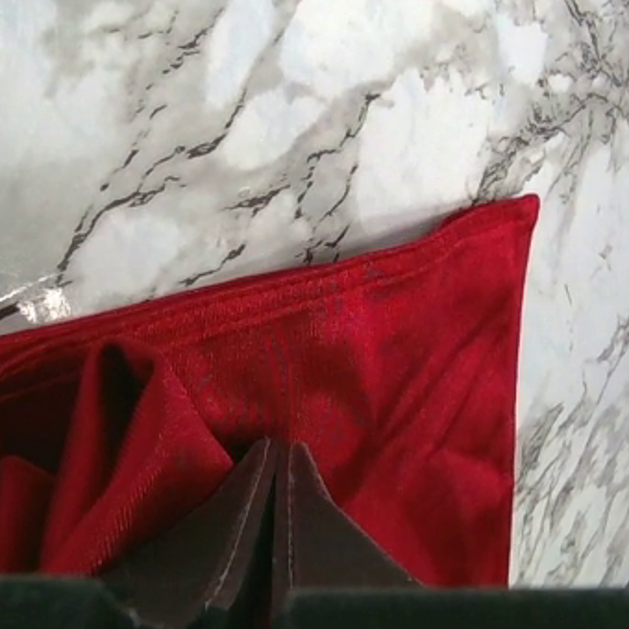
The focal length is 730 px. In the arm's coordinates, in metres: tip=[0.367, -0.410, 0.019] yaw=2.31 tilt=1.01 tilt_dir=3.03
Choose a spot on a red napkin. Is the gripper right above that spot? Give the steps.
Red napkin: pixel (39, 450)
Spot straight below the gripper: (259, 453)
Gap right in the picture ~ -0.049 m
Gap up in the picture ~ 0.018 m
Picture right, in the arm's axes = (cos(yaw), sin(yaw)) = (cos(2.31), sin(2.31)) = (-0.674, 0.739)
Picture up, in the arm's axes = (-sin(yaw), cos(yaw)) = (-0.739, -0.674)
Move = gap right * picture right + gap up * picture up = -0.049 * (-0.674, 0.739) + 0.018 * (-0.739, -0.674) = (0.020, -0.048) m
Goal = tip + move = (0.367, -0.410) + (0.020, -0.048) = (0.387, -0.458) m
Distance to move = sqrt(0.020**2 + (-0.048)**2) = 0.052 m
Lined up (within 0.02 m)? 0.052 >= 0.02, so no
